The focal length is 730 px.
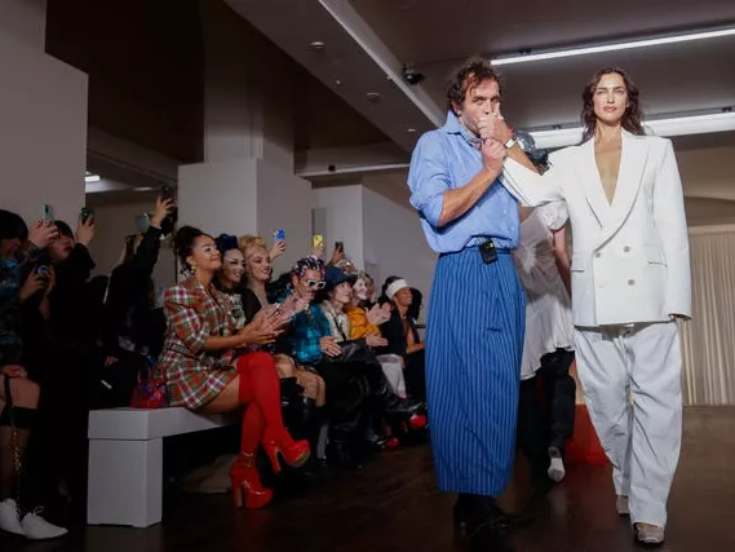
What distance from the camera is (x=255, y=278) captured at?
387 centimetres

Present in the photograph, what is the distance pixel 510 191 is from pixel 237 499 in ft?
5.34

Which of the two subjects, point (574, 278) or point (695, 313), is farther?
point (695, 313)

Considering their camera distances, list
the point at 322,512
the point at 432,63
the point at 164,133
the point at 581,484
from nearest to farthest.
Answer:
the point at 322,512 < the point at 581,484 < the point at 432,63 < the point at 164,133

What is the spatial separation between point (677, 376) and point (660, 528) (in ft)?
1.42

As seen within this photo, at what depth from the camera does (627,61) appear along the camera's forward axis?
18.7ft

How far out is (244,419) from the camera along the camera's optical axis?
9.87 feet

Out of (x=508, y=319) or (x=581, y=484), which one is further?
(x=581, y=484)

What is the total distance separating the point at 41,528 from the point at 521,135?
206 cm

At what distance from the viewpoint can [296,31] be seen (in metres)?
4.60

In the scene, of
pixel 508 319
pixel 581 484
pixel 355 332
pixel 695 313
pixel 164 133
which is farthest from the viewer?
pixel 695 313

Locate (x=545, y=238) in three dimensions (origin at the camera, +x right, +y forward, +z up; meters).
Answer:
(0.83, 3.42, 0.17)

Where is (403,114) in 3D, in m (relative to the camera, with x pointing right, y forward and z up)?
(0.31, 6.33, 1.39)

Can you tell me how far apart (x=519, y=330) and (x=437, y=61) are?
3928mm

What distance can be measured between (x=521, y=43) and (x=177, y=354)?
3.71 meters

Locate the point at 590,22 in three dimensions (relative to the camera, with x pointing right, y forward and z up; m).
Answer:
(1.54, 5.05, 1.75)

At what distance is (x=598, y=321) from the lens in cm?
216

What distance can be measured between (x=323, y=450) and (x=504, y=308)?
210 cm

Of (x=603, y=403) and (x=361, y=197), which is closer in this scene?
(x=603, y=403)

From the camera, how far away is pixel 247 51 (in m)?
5.85

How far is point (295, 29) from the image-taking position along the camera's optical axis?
456cm

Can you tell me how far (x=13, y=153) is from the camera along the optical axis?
334cm

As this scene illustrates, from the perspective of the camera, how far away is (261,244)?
3968 mm
